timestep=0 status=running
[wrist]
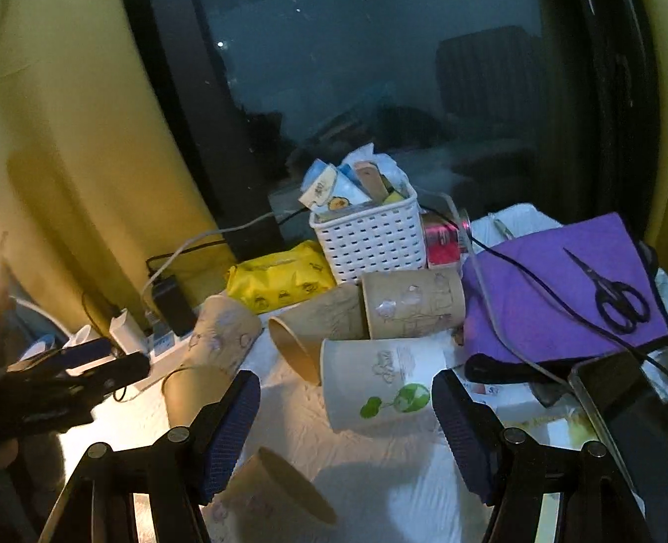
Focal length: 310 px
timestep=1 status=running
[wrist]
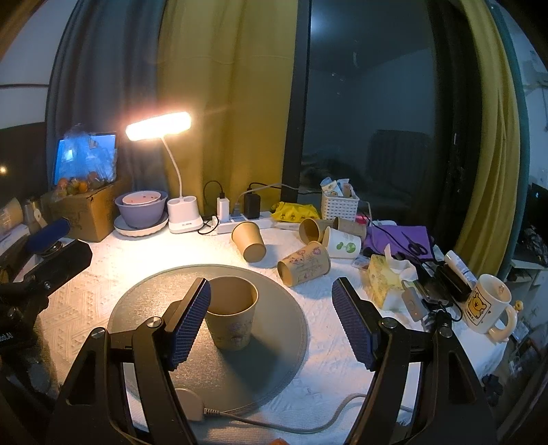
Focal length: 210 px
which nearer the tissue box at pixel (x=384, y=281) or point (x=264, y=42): The tissue box at pixel (x=384, y=281).
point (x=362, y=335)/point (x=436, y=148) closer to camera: Point (x=362, y=335).
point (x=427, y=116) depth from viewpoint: 79.2 centimeters.
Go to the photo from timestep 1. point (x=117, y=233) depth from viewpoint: 49.7 centimeters.
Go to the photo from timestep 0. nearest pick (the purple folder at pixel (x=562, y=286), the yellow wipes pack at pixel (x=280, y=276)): The purple folder.
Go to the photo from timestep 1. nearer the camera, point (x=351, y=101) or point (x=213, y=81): Point (x=213, y=81).
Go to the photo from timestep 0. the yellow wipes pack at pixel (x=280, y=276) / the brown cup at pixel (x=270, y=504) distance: 24.0 centimeters.
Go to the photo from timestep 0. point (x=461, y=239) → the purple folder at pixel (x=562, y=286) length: 11.5 centimeters.
